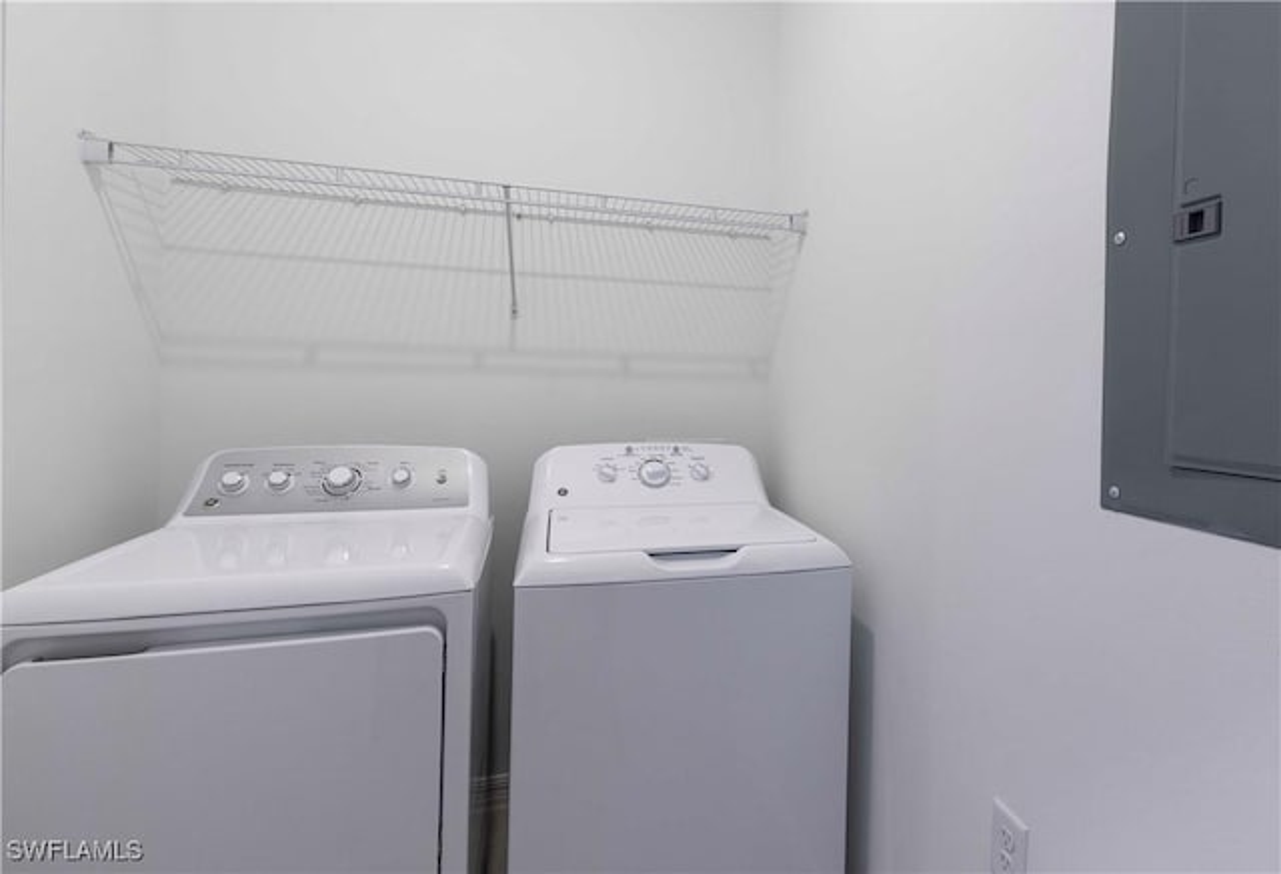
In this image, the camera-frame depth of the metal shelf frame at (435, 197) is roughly 1.56 metres.
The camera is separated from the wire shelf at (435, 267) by 1.59 metres.
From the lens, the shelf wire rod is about 1.61 metres away.
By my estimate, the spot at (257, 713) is 0.91 metres from the camera.
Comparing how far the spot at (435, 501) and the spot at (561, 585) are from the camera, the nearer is the spot at (561, 585).
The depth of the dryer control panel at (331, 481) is 1.30 metres.
